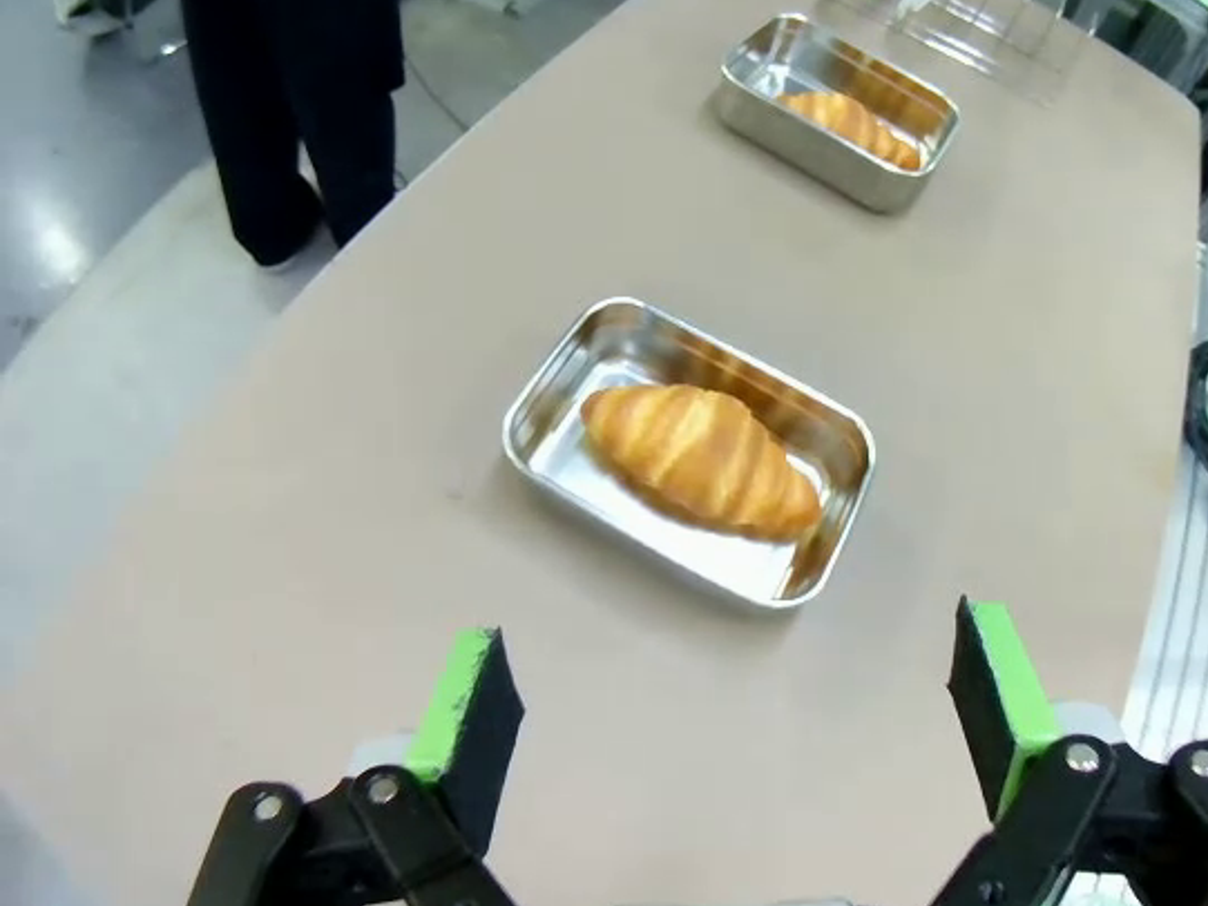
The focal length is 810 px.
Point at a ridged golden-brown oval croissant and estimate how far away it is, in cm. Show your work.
Position in the image: (693, 447)
Endpoints: (587, 398), (818, 514)
Size in the image = √((818 − 587)² + (514 − 398)²) = 258 px
Actual size ≈ 14.7 cm
Distance = focal length × actual size / size in the image = 810 × 14.7 / 258 = 46.2 cm
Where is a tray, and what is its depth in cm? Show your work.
Position in the image: (621, 342)
Endpoints: (541, 370), (845, 534)
Size in the image = √((845 − 541)² + (534 − 370)²) = 345 px
Actual size ≈ 19.3 cm
Distance = focal length × actual size / size in the image = 810 × 19.3 / 345 = 45.3 cm
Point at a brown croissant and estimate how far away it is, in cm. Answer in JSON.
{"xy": [836, 112], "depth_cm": 61.3}
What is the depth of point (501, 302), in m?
0.509
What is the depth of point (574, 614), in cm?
42.2
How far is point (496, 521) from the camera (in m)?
0.438
